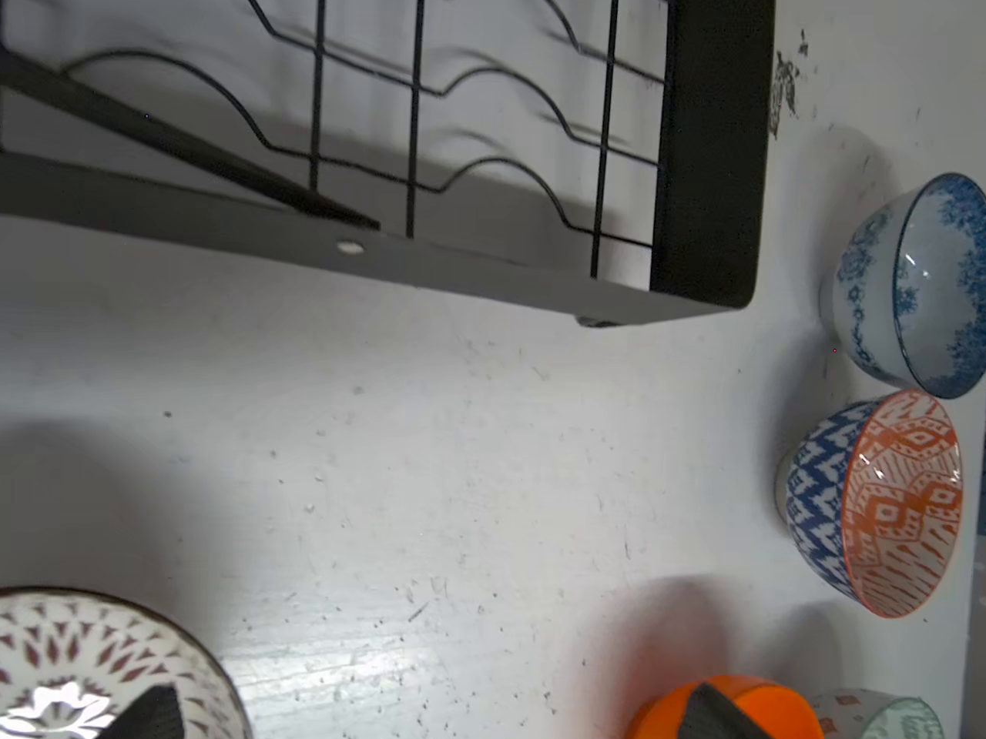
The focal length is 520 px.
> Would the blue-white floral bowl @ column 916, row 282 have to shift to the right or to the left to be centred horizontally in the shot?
left
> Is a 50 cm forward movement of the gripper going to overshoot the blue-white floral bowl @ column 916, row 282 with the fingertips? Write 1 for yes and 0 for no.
1
